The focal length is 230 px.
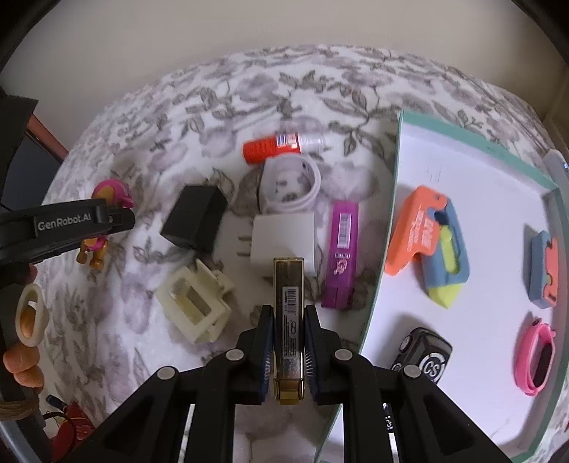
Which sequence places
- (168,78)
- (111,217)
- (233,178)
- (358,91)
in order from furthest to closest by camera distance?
(168,78)
(358,91)
(233,178)
(111,217)

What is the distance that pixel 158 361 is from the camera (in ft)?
0.490

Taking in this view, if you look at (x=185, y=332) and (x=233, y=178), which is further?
(x=233, y=178)

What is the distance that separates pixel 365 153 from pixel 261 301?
15.8cm

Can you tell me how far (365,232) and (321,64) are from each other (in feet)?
0.948

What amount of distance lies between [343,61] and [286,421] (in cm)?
44.2

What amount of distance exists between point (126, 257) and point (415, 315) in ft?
0.899

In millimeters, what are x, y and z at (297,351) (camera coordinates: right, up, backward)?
(7, -60, -103)

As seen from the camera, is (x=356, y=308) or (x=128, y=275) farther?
(x=128, y=275)

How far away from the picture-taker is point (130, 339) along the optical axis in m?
0.162

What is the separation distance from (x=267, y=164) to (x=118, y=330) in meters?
0.217

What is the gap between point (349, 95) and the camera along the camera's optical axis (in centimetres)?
23.3

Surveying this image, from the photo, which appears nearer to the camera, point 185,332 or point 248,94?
point 185,332

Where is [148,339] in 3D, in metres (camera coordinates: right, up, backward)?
(-0.124, -0.094, -0.159)

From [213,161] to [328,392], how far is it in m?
0.231

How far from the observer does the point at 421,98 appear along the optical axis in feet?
0.710

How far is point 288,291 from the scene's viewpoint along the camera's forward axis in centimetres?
11.0

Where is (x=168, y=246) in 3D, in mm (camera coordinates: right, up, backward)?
(-110, -12, -194)

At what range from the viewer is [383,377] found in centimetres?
6.2

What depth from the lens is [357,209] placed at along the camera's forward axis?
0.163 metres

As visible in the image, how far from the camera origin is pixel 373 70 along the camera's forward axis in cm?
25.5

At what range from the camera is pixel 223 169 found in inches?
8.58

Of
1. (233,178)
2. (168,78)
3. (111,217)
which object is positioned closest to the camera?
(111,217)
